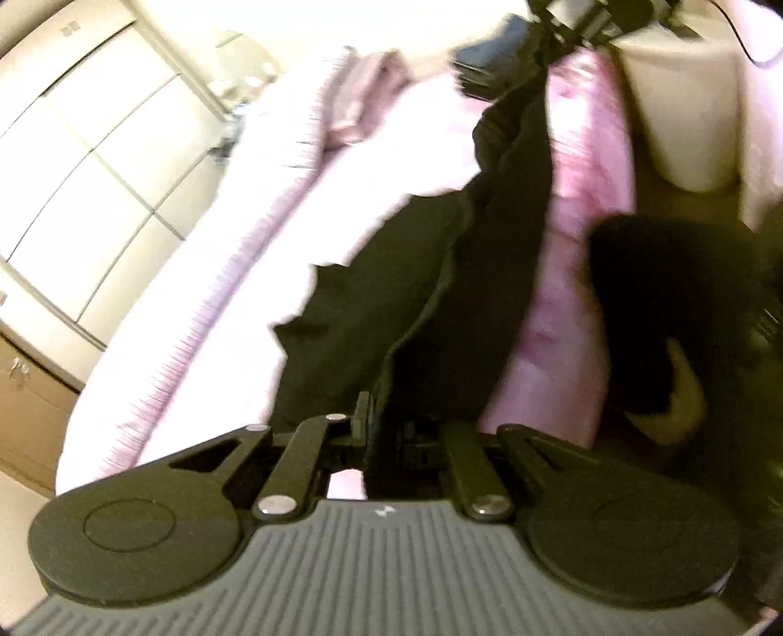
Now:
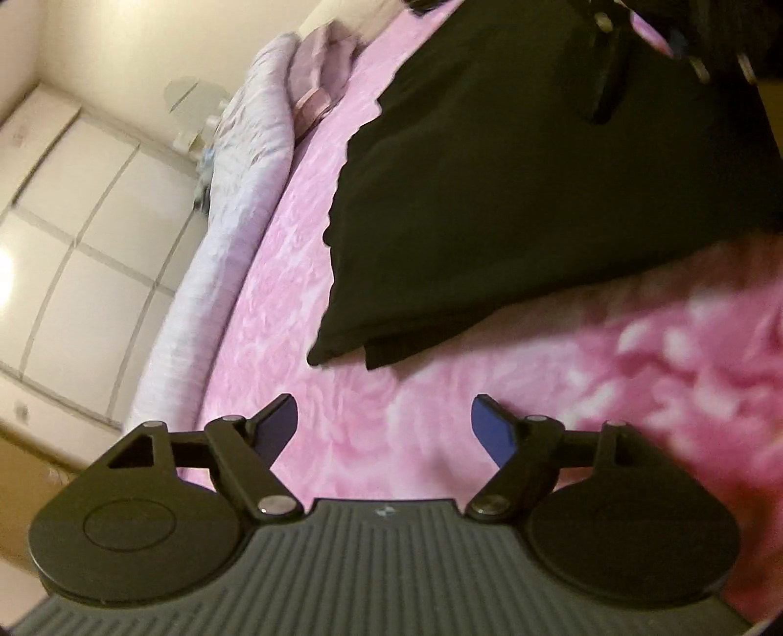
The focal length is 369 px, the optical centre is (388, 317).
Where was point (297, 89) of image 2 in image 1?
[336, 111]
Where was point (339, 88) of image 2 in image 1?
[373, 125]
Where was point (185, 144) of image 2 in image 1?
[220, 90]
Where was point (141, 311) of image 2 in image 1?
[132, 232]
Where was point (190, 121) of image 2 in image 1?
[230, 70]
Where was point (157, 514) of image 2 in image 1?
on the gripper
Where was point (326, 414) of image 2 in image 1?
hidden
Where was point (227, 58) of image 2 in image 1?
[288, 30]
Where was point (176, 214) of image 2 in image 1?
[192, 152]
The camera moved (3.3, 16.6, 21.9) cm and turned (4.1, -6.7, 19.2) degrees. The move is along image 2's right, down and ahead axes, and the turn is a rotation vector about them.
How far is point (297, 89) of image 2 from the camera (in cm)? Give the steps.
Match in image 1: (336, 111)
Lens distortion: too large to triangulate
Estimated depth ≈ 96.6 cm
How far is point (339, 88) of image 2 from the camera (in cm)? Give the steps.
Match in image 1: (373, 125)
Lens distortion: too large to triangulate
Estimated depth ≈ 100.1 cm
